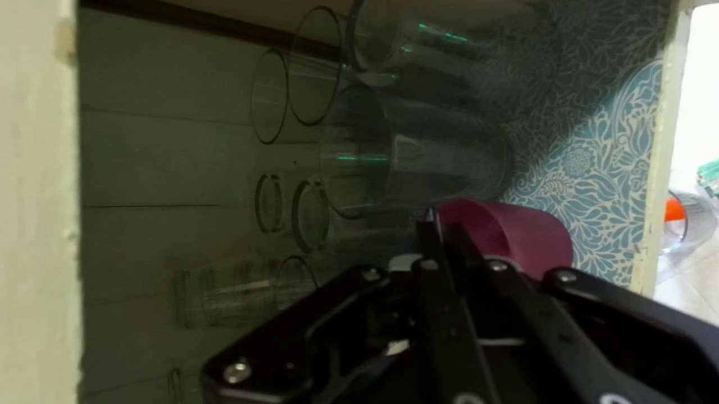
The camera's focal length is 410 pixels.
Looking at the surface at <494, 366> and the surface at <222, 89>, the one further back is the surface at <222, 89>.
Between the surface at <637, 179> and the surface at <150, 157>, the one more in the foreground is the surface at <637, 179>.
As far as I can tell, the surface at <595, 266> is 272 millimeters from the camera.
Of the surface at <692, 339> and the surface at <185, 102>, the one sitting further away is the surface at <185, 102>.
